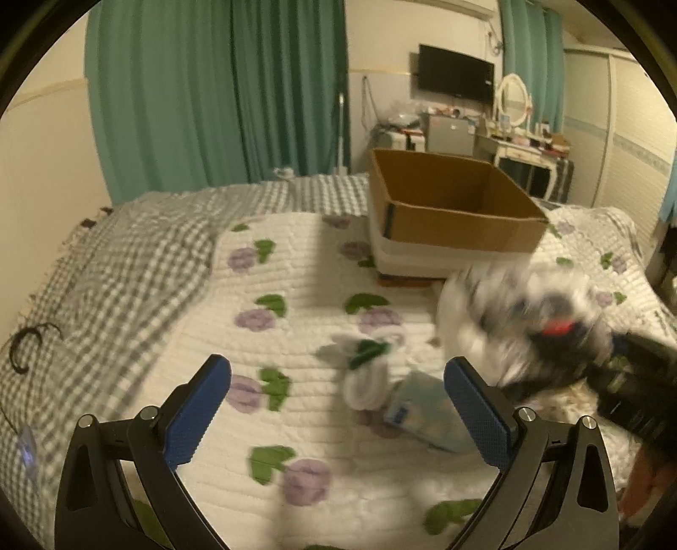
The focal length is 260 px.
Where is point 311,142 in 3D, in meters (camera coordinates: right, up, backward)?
(-0.202, 1.174, -1.929)

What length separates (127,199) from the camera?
689 millimetres

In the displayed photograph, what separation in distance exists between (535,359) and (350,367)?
14.9 centimetres

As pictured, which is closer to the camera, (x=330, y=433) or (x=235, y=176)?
(x=330, y=433)

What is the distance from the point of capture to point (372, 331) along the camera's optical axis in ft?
0.876

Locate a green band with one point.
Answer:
(370, 349)

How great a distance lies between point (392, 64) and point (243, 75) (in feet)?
3.831

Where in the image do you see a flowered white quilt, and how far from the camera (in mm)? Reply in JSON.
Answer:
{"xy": [296, 296], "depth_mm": 304}

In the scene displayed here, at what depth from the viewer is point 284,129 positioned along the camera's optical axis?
1.843 metres

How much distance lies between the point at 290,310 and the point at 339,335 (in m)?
0.066

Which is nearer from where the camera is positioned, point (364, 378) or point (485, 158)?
point (364, 378)

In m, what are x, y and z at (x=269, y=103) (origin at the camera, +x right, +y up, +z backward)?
(-0.531, 1.455, -1.674)

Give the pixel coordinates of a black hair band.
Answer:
(30, 345)

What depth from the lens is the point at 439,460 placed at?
6.34 inches

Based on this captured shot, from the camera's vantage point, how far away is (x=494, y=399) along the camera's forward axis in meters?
0.069

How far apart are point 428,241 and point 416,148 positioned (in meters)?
1.681

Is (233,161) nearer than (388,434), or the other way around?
(388,434)

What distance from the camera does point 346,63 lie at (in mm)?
1500

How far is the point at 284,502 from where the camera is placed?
0.450 feet

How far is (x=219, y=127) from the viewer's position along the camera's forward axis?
1.398m

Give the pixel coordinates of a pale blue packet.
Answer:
[427,417]

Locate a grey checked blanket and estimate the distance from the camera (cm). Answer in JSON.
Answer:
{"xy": [127, 262], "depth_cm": 28.2}
